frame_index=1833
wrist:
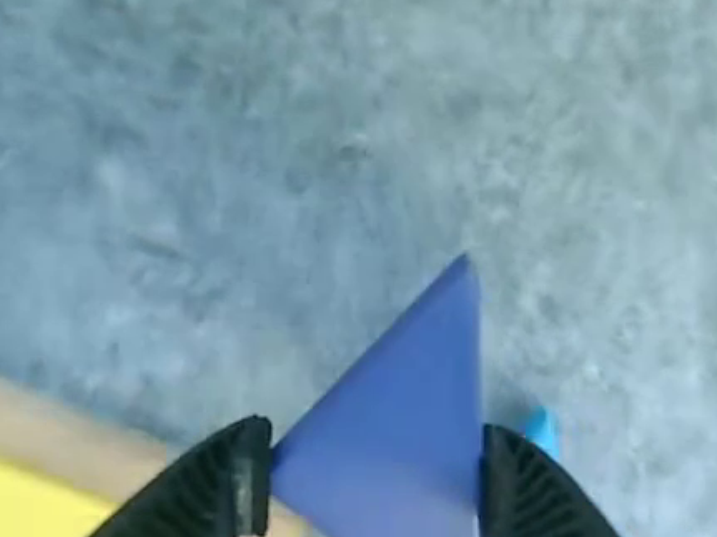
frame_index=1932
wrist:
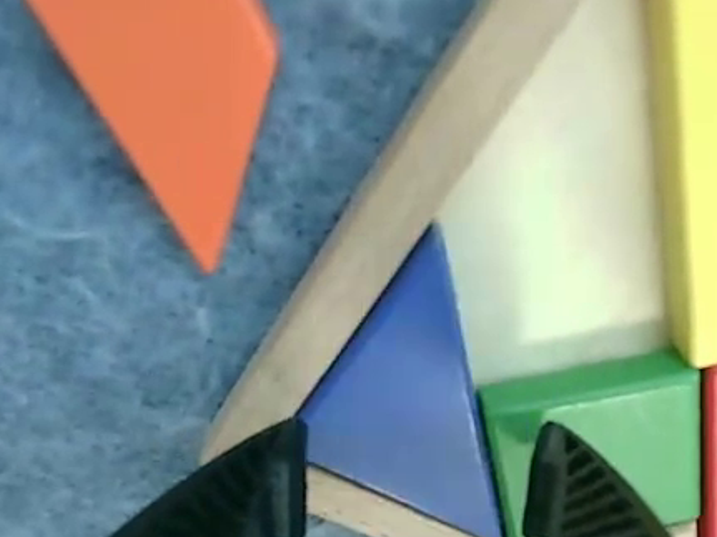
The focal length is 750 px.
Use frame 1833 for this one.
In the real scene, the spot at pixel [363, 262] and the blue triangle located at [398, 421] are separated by thirty-eight millimetres, point to point.
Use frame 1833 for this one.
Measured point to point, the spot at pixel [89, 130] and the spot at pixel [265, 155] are thirty-one millimetres apart.
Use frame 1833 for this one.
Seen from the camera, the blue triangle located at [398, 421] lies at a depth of one hundred twelve millimetres.
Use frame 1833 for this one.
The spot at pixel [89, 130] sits one hundred thirty-five millimetres from the camera.
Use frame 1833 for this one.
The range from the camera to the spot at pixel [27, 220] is one hundred thirty-eight millimetres.
